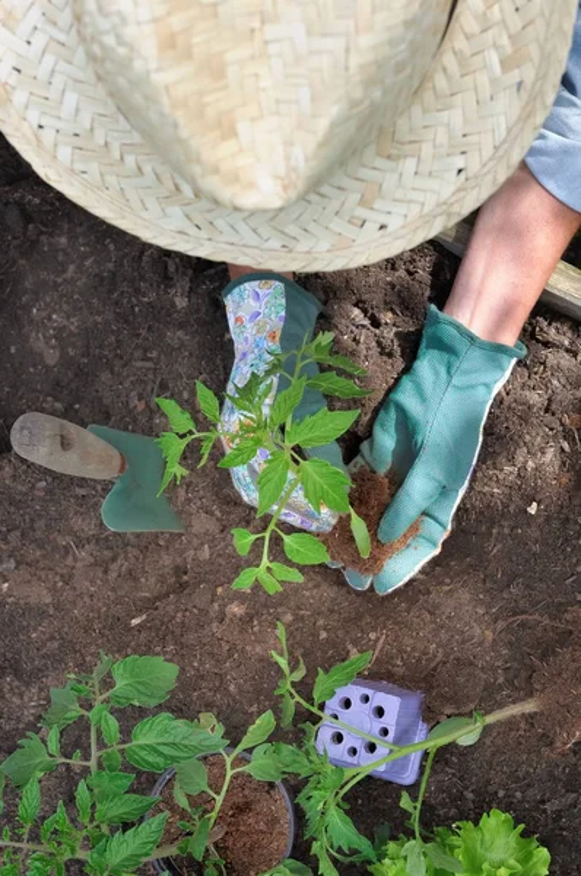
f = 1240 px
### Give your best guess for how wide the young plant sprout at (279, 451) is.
approximately 165 millimetres

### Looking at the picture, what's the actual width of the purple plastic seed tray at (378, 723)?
approximately 91 millimetres

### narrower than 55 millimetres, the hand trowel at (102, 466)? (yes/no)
no

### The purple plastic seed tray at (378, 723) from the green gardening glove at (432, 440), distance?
approximately 246 millimetres

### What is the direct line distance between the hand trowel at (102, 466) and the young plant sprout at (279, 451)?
approximately 173 millimetres

